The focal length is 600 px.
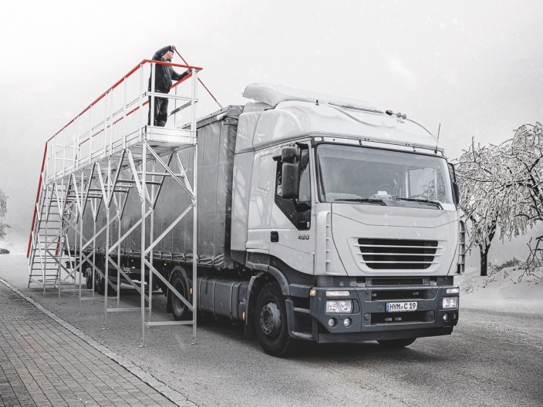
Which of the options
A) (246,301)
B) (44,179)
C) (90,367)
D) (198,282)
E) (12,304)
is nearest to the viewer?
(90,367)

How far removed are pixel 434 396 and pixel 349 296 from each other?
62.4 inches

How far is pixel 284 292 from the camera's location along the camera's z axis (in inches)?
311

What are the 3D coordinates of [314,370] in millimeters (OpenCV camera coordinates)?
(542, 2115, 7645)

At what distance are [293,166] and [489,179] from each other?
15.5 metres

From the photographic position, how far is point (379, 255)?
25.5 feet

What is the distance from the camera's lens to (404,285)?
8.02 metres

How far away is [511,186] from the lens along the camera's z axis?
1970cm

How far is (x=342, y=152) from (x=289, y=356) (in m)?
2.85

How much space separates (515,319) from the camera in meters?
13.5

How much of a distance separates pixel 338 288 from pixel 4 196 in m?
68.4

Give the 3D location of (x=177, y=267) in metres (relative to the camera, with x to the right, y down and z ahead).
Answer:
(-1.78, 1.20, 11.37)

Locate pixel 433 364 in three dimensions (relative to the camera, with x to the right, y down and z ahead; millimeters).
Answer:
(2207, 2186, 8203)

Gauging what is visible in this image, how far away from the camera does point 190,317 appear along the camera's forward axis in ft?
36.3

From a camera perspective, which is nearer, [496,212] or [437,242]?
[437,242]

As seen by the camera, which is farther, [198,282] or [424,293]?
[198,282]

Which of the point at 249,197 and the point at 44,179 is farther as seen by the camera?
the point at 44,179

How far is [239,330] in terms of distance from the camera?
1086 cm

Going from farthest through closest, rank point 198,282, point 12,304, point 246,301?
point 12,304, point 198,282, point 246,301

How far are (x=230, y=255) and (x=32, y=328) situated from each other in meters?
3.86

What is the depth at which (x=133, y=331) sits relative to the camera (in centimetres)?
1046

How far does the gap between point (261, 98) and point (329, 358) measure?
13.1 ft

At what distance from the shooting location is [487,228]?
22.1m
